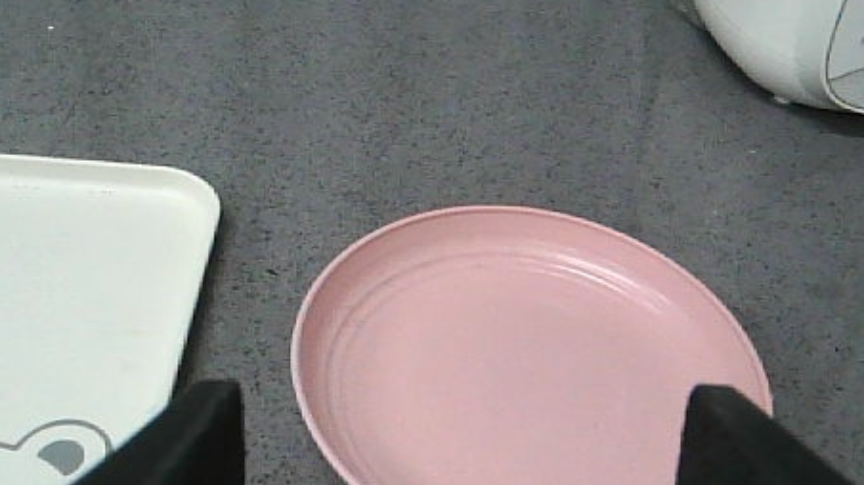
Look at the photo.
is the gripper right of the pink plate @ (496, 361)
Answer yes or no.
No.

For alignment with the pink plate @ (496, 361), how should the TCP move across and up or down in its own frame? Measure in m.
right by 0.017 / down by 0.137

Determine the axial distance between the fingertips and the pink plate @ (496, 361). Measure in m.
0.263

